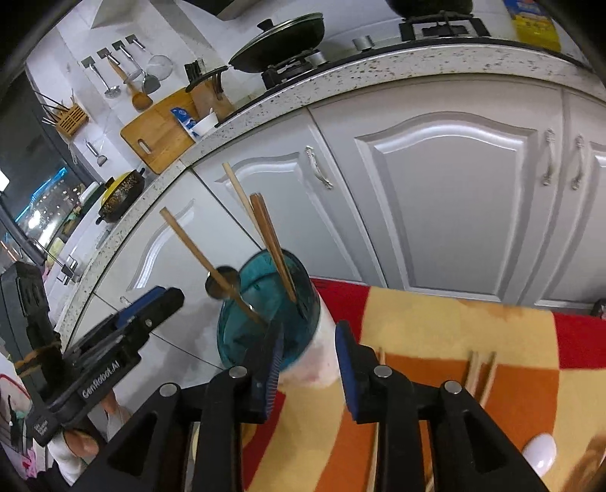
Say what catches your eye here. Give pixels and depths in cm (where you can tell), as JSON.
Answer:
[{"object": "white spoon", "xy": [539, 452]}, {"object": "metal spoon bowl", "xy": [214, 287], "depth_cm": 22.9}]

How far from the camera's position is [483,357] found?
0.611 ft

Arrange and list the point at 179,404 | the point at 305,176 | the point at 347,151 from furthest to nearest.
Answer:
the point at 305,176 → the point at 347,151 → the point at 179,404

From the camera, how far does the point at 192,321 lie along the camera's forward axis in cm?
68.1

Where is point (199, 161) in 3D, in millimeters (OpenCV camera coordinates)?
(-304, -308, 571)

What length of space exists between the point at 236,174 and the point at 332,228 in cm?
29.8

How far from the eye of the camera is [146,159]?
0.700 meters

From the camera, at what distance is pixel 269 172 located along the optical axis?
0.521m

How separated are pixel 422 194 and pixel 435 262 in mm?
215

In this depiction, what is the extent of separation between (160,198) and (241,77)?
74.7cm

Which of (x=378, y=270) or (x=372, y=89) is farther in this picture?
(x=378, y=270)

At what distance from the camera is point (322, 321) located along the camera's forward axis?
19.6 cm

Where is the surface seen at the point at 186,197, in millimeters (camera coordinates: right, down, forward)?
(-363, -217, 626)

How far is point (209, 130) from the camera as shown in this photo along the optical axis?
2.406 ft

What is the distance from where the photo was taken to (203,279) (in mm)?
709

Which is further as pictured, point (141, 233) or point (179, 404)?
point (141, 233)

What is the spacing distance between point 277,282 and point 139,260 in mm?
507

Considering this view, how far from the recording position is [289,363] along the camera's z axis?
0.177 m
